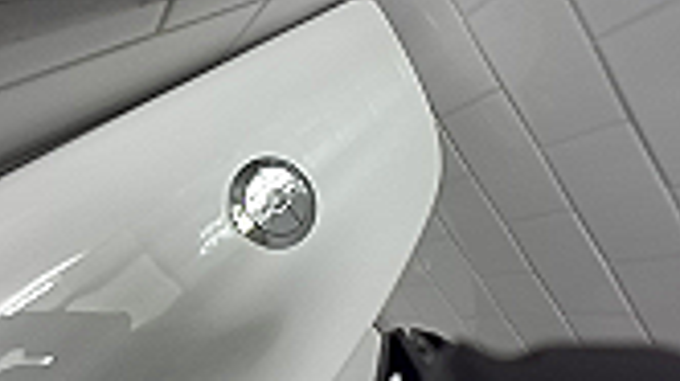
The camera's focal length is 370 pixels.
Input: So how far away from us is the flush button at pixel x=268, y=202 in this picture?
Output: about 0.226 metres
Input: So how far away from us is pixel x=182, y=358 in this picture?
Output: about 0.177 metres
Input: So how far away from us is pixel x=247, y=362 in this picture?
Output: about 0.193 metres
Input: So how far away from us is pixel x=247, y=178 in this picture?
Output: about 0.222 metres
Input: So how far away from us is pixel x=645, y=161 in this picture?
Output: about 0.329 metres
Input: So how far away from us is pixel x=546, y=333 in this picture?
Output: about 0.498 metres
